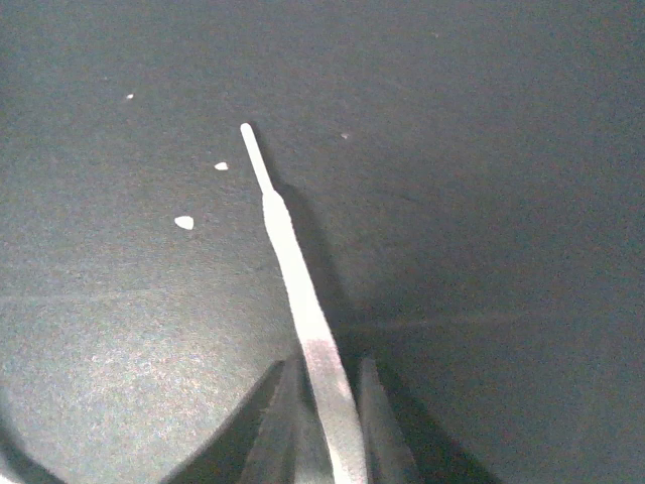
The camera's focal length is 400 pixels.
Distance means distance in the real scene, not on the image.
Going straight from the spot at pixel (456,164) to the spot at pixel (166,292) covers 3 inches.
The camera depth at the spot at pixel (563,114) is 4 inches.
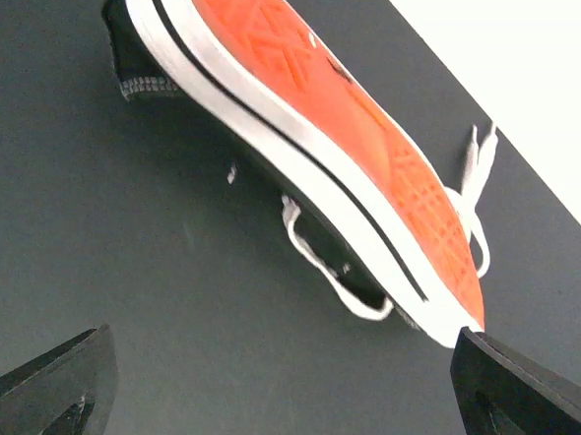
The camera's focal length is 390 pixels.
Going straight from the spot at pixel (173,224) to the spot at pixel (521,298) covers 12 inches.
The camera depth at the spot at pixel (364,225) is 6 inches.
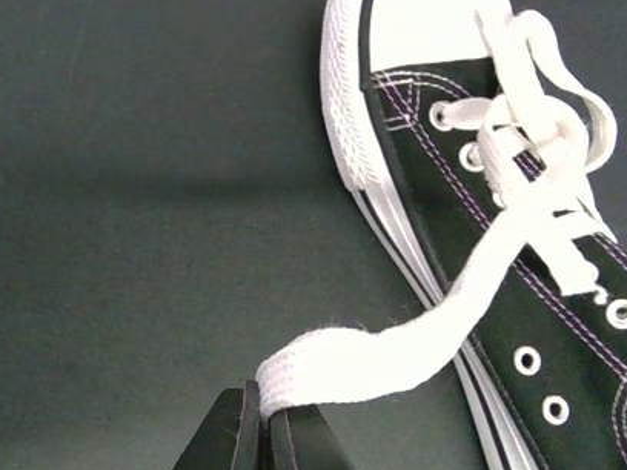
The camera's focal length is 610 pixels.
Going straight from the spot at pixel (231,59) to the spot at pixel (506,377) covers 6 inches.
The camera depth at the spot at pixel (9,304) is 7 inches.
